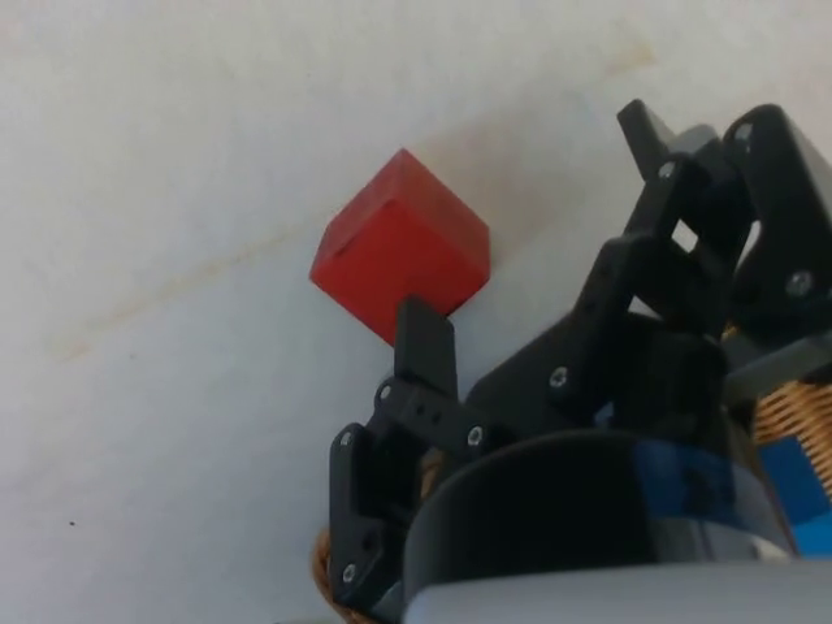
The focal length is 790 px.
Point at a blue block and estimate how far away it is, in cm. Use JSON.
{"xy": [796, 484], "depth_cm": 33.6}
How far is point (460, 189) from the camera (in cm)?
32.5
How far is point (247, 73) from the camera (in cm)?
30.6
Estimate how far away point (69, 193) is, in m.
0.34
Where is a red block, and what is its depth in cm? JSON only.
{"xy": [402, 247], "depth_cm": 28.4}
